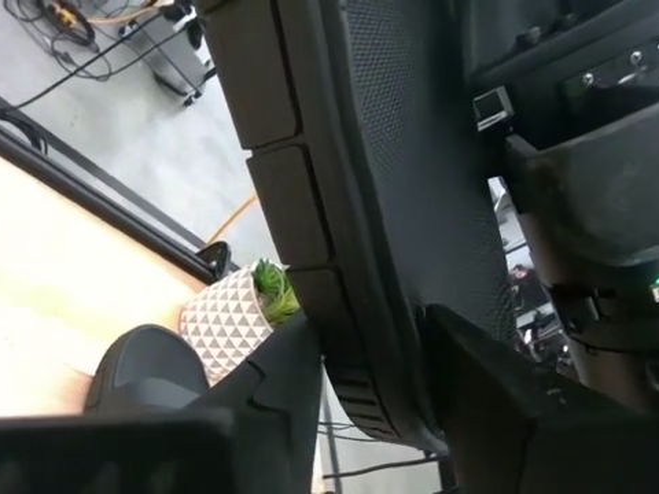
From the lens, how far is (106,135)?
202.4 cm

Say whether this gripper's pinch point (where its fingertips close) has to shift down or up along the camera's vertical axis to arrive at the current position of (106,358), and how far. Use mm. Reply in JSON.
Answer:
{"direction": "down", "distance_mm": 50}

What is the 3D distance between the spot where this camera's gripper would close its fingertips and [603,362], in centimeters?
8.0

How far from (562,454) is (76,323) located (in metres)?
0.50

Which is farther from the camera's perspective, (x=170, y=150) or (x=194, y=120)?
(x=194, y=120)

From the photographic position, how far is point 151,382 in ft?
0.87

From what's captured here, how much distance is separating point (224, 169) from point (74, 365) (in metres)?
2.58

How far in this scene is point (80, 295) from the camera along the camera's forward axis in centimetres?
48.2

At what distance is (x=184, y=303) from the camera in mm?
625

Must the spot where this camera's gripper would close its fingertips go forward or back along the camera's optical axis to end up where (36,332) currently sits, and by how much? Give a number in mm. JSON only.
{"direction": "forward", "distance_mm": 309}

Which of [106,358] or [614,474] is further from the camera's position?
[106,358]

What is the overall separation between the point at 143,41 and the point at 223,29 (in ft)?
9.84

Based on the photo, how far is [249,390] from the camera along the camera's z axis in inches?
2.55

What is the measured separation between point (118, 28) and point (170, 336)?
8.866 feet

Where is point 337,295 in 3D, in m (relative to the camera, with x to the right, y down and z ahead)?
(0.002, 0.011, 0.096)

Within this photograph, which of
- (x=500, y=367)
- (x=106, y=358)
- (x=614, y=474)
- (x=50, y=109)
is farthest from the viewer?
(x=50, y=109)

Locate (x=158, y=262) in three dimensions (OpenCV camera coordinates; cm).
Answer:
(-23.6, 2.2, 61.9)

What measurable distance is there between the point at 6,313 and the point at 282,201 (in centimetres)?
42.3

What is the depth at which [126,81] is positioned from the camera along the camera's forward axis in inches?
93.41

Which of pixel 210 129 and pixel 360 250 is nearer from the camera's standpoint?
pixel 360 250

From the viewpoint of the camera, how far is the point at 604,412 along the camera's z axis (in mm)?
57

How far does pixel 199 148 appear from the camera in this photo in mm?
2744

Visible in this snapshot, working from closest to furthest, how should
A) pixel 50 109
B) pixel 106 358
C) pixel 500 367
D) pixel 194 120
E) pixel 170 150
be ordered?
1. pixel 500 367
2. pixel 106 358
3. pixel 50 109
4. pixel 170 150
5. pixel 194 120

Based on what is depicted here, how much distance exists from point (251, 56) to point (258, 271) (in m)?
0.51

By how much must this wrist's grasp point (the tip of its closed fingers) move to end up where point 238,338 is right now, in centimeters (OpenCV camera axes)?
(-12.7, 9.4, 44.8)

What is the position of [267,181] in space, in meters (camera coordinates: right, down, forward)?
(-0.013, -0.014, 0.093)

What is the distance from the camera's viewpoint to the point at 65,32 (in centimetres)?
206.3
